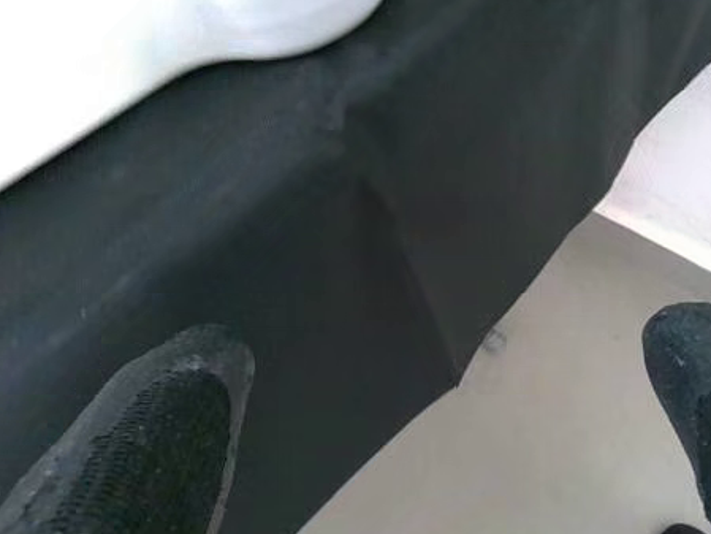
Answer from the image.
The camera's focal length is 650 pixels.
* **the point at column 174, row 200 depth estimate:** 7.6 in
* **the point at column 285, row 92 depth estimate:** 8.3 in
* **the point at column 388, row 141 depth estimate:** 8.5 in
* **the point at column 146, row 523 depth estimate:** 2.7 in
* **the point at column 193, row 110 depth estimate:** 8.5 in
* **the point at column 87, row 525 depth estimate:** 2.5 in
